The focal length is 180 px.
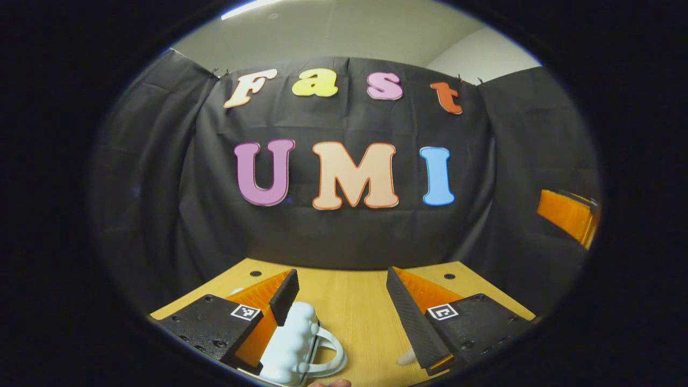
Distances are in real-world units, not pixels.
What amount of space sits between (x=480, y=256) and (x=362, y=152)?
0.807 metres

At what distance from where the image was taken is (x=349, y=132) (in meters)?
0.643

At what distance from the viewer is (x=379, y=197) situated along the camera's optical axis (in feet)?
2.212

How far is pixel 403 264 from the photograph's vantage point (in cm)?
70.3

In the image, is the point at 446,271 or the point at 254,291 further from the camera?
the point at 446,271

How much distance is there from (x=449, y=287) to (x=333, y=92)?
3.382ft

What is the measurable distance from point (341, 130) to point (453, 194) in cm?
58.9

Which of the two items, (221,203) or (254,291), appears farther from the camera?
(221,203)

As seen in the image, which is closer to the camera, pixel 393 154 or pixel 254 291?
pixel 254 291

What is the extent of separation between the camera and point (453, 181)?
0.670 metres

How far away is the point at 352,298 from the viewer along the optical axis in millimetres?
475

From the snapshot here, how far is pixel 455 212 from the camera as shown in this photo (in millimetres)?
678

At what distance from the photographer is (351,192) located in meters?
0.671

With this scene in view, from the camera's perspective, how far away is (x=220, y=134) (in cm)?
63.3

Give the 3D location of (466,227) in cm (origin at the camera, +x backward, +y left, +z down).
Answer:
(-67.5, -59.5, 16.8)

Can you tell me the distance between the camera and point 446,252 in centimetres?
69.3

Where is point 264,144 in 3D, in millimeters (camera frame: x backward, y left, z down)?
(-645, 339, -250)

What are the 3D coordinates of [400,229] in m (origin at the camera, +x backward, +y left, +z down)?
(-0.685, -0.238, 0.158)

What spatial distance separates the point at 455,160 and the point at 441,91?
44.8 centimetres

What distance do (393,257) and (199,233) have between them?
1006 mm

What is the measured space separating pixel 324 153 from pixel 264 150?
0.849 feet
